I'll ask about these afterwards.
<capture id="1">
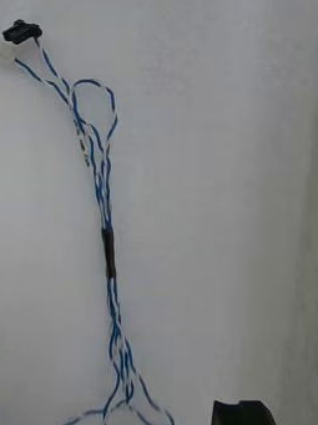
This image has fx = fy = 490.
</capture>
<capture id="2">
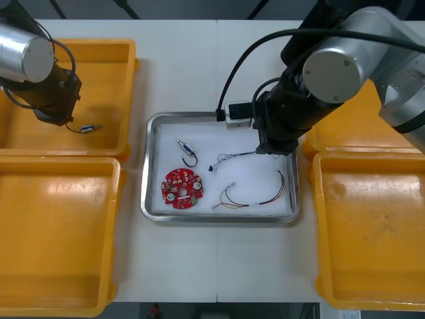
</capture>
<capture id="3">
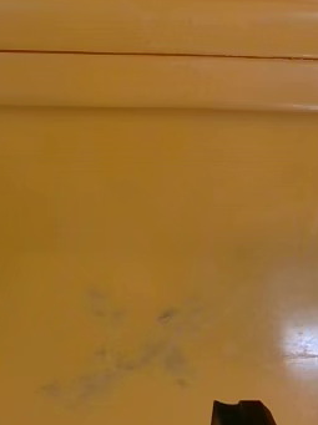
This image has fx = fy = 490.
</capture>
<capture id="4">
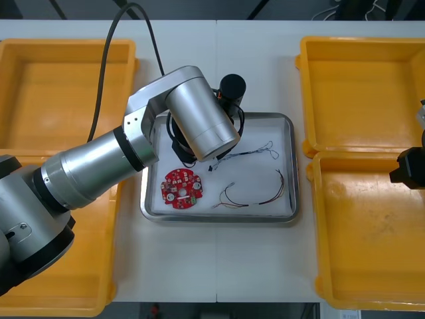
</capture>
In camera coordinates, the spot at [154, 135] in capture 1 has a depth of 18.9 cm.
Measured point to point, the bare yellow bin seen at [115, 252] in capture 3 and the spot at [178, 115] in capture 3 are 7.0 cm apart.
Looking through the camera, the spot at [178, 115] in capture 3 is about 20.7 cm away.
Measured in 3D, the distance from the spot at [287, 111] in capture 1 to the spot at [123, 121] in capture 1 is 6.2 cm.
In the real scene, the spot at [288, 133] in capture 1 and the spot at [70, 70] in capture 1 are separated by 8.7 cm, point to point.
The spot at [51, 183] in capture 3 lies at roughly 21.3 cm from the camera.
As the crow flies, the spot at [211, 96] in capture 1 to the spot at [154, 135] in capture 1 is 2.6 cm.
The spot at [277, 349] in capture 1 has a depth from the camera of 20.3 cm.
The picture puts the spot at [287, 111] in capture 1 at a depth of 19.1 cm.
